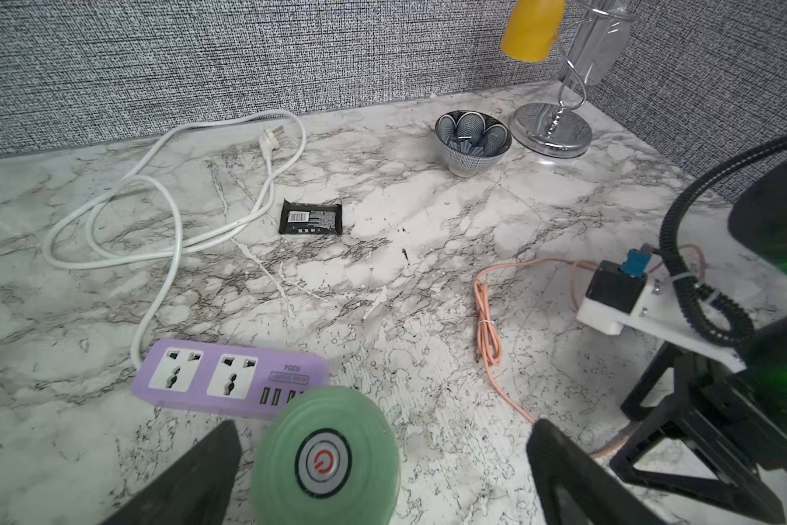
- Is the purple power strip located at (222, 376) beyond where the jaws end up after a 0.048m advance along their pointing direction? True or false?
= true
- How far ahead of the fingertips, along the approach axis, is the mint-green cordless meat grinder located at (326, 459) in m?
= 0.028
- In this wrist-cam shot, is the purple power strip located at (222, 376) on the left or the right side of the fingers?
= left
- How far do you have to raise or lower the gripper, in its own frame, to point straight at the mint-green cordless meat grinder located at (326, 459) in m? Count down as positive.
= 0.059
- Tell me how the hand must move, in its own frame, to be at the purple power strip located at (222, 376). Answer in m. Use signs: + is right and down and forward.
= (-0.130, 0.099, 0.118)
